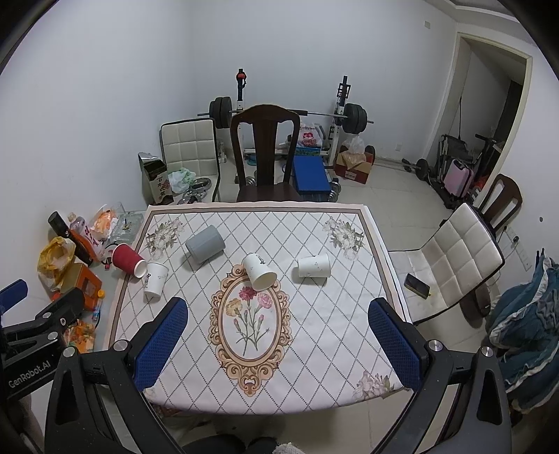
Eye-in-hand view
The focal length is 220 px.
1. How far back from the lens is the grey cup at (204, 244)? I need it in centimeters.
59.0cm
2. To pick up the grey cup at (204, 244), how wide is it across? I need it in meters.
0.101m
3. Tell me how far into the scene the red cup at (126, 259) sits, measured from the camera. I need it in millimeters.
540mm
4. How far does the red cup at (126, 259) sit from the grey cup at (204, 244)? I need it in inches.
10.3in
